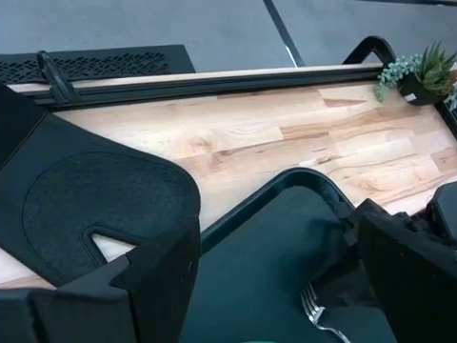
<question>How much should the hand move in the plane normal to the approach direction to point right at the black rail seen at [182, 84] in millimetres? Count right and up as positive.</question>
<answer>-115, +24</answer>
<question>How far forward must the end effector still travel before its fingertips come level with the black rail seen at [182, 84] in millimetres?</question>
<answer>391</answer>
